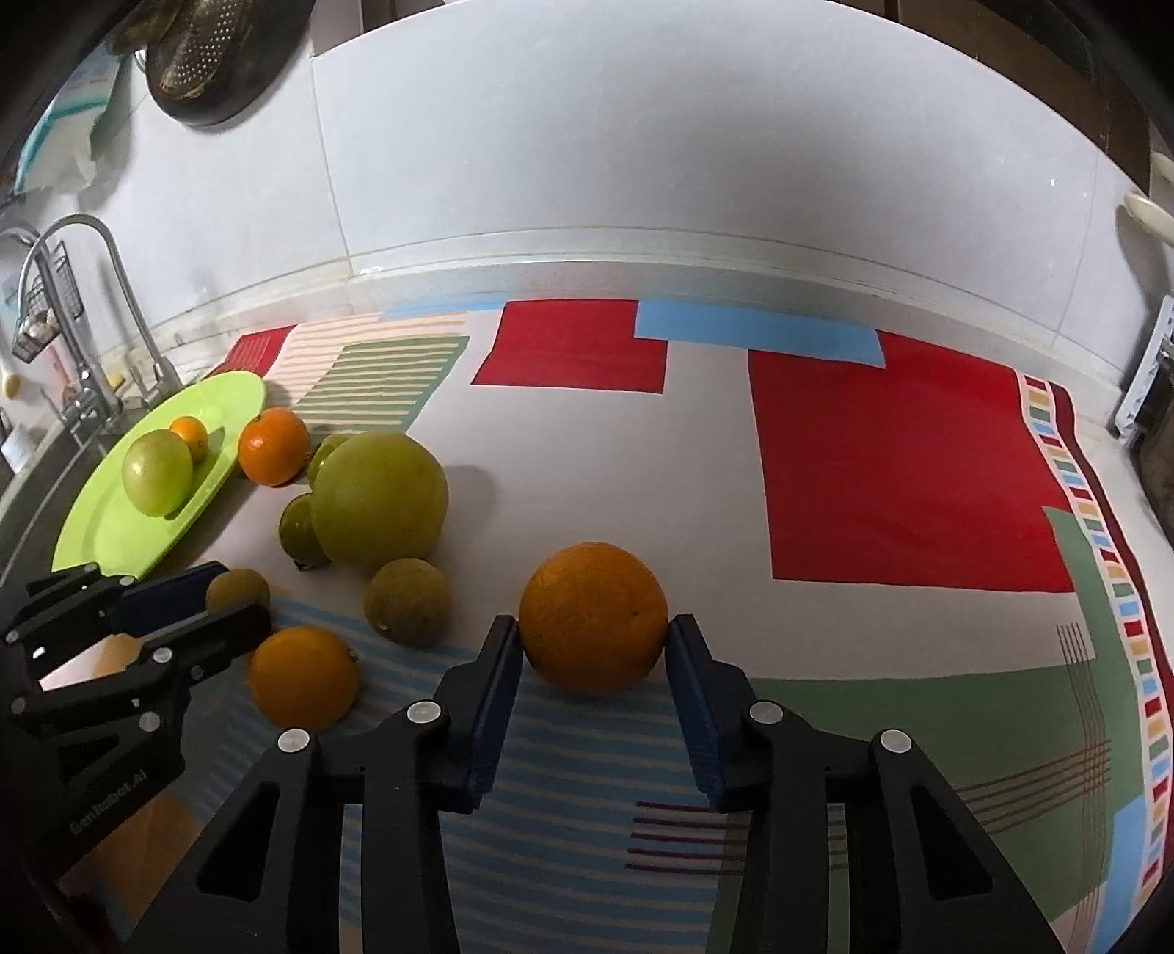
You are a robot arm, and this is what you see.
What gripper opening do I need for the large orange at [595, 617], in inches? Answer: 1.6 in
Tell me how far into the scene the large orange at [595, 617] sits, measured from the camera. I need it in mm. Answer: 108 mm
